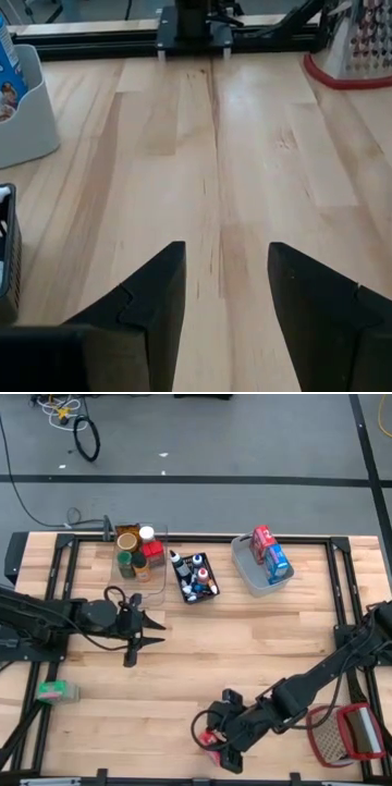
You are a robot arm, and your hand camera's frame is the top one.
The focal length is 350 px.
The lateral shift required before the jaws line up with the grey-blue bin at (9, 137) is 20.6 cm left.
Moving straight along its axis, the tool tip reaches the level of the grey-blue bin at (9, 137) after 26.6 cm.
